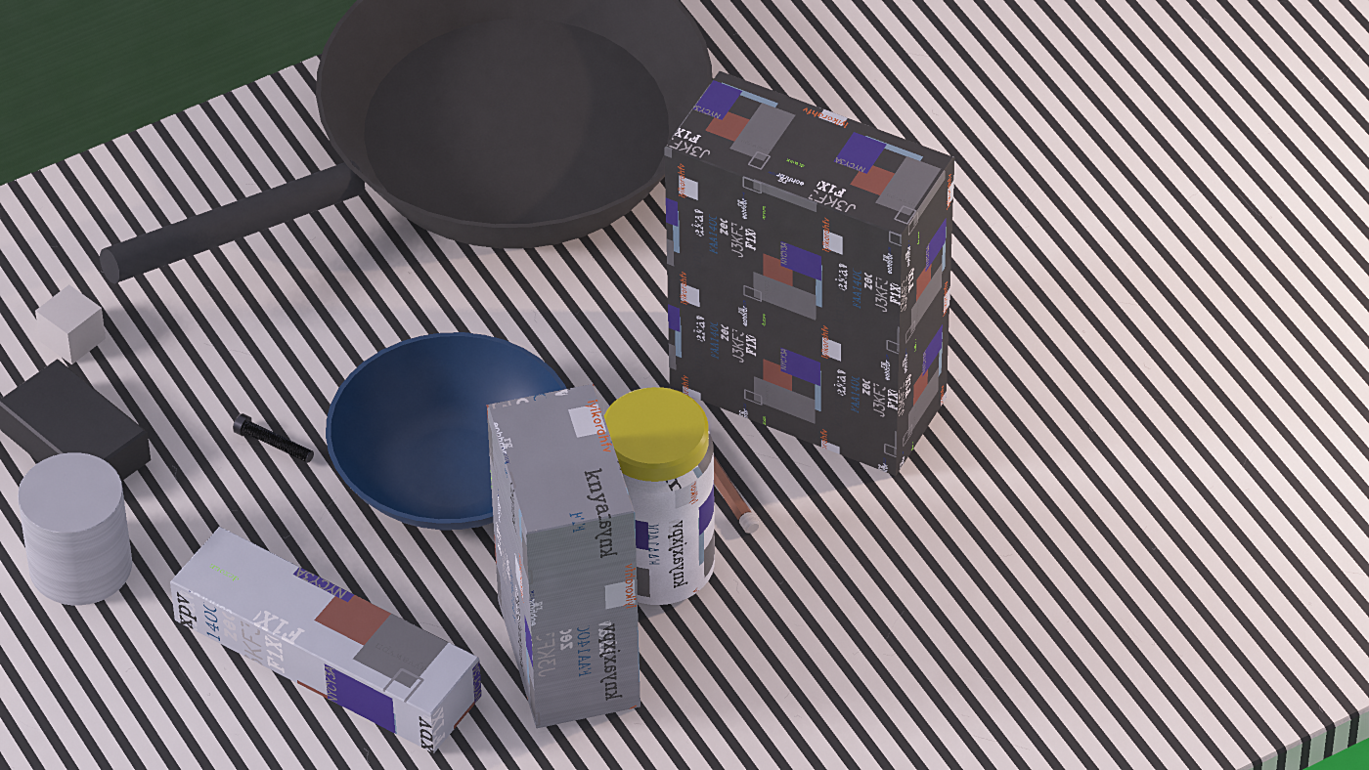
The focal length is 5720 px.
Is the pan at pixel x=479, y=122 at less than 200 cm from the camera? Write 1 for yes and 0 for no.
0

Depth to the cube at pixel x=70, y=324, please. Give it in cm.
336

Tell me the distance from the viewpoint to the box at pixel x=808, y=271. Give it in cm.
321

